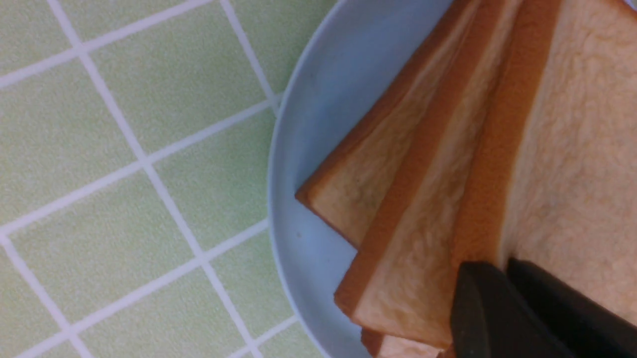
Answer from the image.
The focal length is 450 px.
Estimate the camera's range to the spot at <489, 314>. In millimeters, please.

Along the camera's viewing axis, the spot at <489, 314> is 92 millimeters out.

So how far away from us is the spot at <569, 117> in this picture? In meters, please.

The spot at <569, 117> appears at a camera distance of 0.128 meters.

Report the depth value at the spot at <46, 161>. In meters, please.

From where the picture was taken, the spot at <46, 161> is about 0.145 meters away.

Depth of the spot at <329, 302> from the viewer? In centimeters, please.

The camera sees the spot at <329, 302> at a depth of 17.2 centimeters.

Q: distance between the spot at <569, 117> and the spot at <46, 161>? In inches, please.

Taking depth into account, the spot at <569, 117> and the spot at <46, 161> are 6.3 inches apart.

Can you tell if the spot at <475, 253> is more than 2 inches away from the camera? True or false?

True

